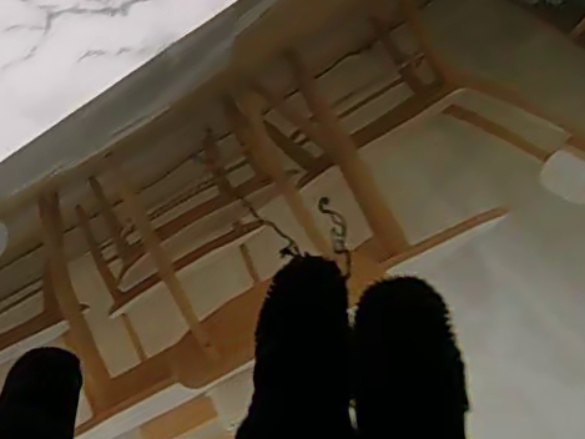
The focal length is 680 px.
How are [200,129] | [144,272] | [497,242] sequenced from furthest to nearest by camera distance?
[200,129], [144,272], [497,242]

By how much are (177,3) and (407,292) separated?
265 millimetres

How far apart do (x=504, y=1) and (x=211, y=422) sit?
45.8 centimetres

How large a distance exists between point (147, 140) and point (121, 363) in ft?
0.94

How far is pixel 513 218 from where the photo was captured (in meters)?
0.55

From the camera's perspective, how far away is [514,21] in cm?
66.4

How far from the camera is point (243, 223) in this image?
61.2cm

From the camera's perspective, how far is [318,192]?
611 millimetres

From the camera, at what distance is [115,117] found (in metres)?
0.78

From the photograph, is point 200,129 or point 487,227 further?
point 200,129

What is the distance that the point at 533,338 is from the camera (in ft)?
1.61

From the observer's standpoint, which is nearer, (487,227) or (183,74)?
(487,227)

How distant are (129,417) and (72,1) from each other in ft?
1.15

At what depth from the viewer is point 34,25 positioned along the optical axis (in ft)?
0.98

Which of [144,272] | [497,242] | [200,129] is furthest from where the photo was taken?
[200,129]

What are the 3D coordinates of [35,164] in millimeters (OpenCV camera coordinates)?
(-307, -68, 780)

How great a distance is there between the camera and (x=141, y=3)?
0.33 meters

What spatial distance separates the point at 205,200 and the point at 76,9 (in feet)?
1.16

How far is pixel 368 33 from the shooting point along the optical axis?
2.378ft

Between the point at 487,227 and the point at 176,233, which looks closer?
the point at 487,227

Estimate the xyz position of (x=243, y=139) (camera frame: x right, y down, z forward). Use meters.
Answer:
(-0.050, -0.080, 0.689)

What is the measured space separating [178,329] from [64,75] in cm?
28.6

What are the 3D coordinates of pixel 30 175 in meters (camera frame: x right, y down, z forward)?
(-0.315, -0.054, 0.782)
